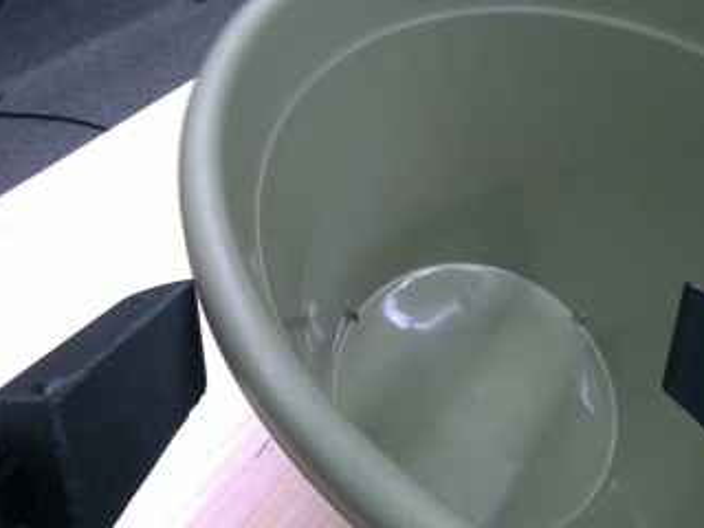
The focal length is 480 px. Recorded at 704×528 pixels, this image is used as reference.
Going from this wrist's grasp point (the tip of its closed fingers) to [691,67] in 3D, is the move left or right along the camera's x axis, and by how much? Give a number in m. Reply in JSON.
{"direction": "right", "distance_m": 0.103}

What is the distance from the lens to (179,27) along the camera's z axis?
1.58 m

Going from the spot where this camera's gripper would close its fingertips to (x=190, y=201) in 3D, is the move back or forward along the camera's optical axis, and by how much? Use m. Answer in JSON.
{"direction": "back", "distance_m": 0.022}

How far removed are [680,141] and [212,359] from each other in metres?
0.25

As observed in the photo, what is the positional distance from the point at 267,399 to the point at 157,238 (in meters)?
0.28

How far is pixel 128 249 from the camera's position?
324 millimetres

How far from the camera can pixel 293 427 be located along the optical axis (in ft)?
0.23

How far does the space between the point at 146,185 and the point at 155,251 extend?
6.0 cm

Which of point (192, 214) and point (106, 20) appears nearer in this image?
point (192, 214)

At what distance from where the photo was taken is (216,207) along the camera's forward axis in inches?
3.56

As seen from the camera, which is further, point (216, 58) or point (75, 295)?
point (75, 295)

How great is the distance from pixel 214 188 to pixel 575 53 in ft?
0.48

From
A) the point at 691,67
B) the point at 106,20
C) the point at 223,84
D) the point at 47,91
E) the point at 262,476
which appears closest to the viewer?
the point at 223,84

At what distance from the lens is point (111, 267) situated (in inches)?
12.49

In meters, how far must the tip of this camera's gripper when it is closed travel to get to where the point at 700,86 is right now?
0.14

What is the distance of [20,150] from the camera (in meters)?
1.30

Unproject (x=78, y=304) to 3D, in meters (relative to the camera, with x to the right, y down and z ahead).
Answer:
(-0.165, 0.025, 0.302)

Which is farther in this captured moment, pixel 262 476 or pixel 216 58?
pixel 262 476

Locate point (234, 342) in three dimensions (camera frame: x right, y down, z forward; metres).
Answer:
(-0.018, 0.012, 0.077)

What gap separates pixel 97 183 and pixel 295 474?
24.8 cm

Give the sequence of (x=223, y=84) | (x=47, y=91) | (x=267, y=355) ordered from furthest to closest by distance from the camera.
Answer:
(x=47, y=91)
(x=223, y=84)
(x=267, y=355)

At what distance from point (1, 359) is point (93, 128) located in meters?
1.24

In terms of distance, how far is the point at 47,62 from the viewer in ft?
4.84

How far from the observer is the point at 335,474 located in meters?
0.07

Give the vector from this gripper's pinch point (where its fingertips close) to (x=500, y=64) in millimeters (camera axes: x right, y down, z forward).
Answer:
(36, -82, 61)

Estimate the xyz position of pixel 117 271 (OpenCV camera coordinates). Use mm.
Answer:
(-148, 5, 315)

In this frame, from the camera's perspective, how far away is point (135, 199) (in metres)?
0.35
